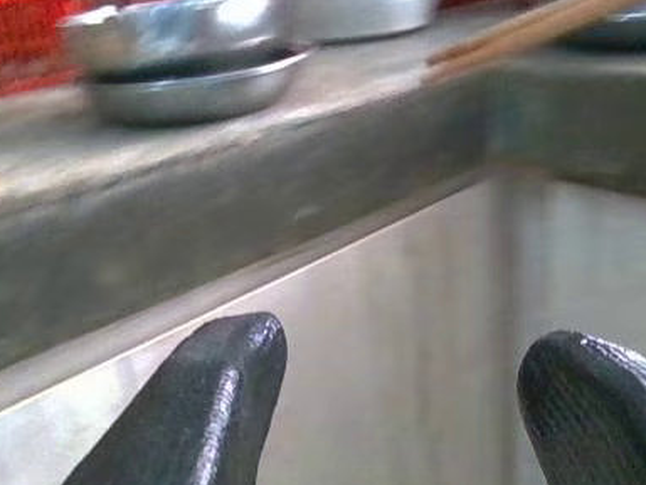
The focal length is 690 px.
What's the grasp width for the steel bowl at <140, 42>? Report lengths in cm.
3.4 cm
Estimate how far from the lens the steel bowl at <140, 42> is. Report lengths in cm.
39.1 cm
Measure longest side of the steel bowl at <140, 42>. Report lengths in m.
0.134 m
